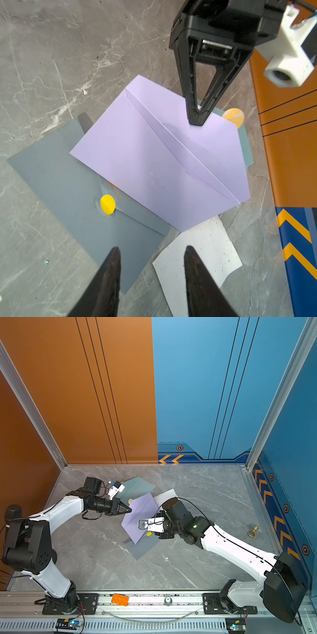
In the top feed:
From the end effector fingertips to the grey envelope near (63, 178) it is 18 centimetres.
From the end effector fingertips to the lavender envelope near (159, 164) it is 13 centimetres.
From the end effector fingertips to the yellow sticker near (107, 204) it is 17 centimetres.
